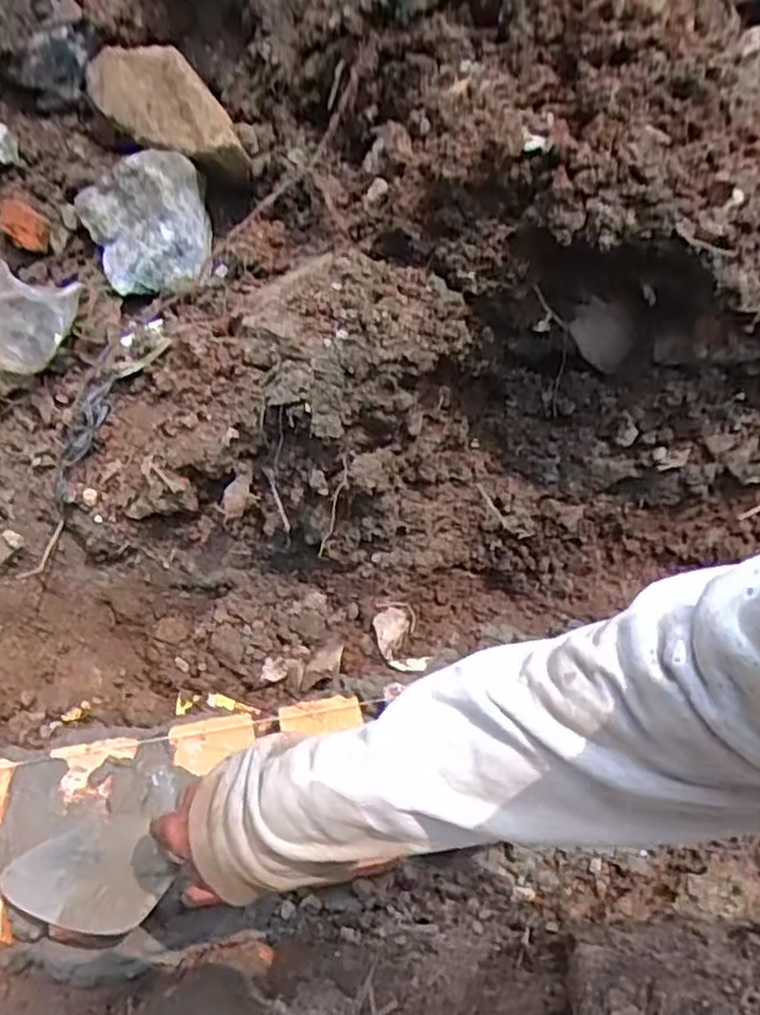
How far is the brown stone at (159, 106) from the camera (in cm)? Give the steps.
Edges: (128, 48), (234, 184)
True size ≈ 17.2 cm
Apparent size = √((234 − 128)² + (184 − 48)²) = 172 px
Focal length ≈ 750 px
Distance from the camera = focal length × true size ÷ apparent size = 750 × 17.2 ÷ 172 = 75.0 cm
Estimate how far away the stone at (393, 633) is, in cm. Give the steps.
Edges: (390, 606), (390, 660)
True size ≈ 5.5 cm
Apparent size = 660 − 606 = 54 px
Distance from the camera = focal length × true size ÷ apparent size = 750 × 5.5 ÷ 54 = 76.4 cm
